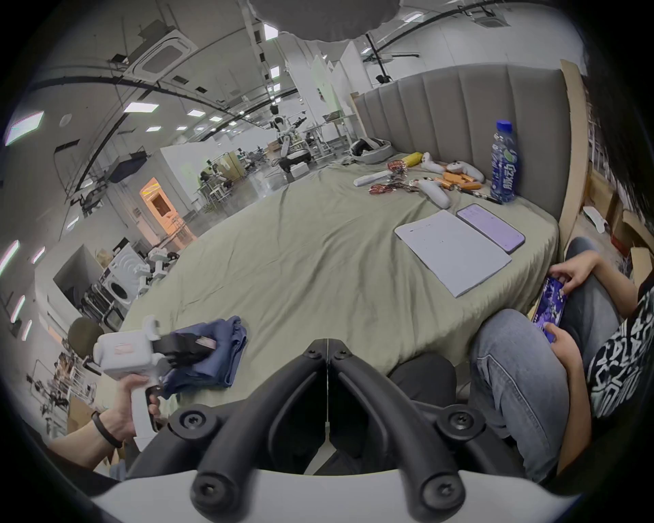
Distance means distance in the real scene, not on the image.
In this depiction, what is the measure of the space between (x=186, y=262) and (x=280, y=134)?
3791 millimetres

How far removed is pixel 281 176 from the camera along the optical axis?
4.066 meters

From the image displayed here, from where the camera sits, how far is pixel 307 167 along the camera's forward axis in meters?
3.356

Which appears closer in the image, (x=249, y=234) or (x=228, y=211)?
(x=249, y=234)

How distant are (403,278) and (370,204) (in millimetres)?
307

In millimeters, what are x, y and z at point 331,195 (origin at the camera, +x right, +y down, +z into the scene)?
(16, -251, 704)

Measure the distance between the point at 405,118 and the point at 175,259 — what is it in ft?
4.970

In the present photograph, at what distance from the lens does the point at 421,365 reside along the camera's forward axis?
0.215 m

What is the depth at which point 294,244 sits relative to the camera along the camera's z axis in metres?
0.540

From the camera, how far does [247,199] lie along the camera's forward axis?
3.830m

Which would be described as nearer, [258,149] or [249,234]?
[249,234]

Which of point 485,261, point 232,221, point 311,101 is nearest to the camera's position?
point 485,261

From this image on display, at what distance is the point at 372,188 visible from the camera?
2.017 ft

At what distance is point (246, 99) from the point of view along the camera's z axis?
16.355 feet

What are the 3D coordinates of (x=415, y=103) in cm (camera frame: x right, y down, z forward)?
(32.6, -58.4, 50.5)

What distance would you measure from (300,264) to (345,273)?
0.128 metres

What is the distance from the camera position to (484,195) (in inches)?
14.85

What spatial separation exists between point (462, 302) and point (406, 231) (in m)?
0.207

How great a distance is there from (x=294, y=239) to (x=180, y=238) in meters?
5.535

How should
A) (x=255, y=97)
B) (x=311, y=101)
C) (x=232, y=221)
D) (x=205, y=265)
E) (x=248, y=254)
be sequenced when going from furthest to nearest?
(x=255, y=97) > (x=311, y=101) > (x=232, y=221) > (x=205, y=265) > (x=248, y=254)

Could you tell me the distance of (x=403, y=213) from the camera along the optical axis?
45.7 centimetres

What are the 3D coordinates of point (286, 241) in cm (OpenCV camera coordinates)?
(-11.9, -6.0, 56.6)

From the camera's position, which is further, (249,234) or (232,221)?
(232,221)
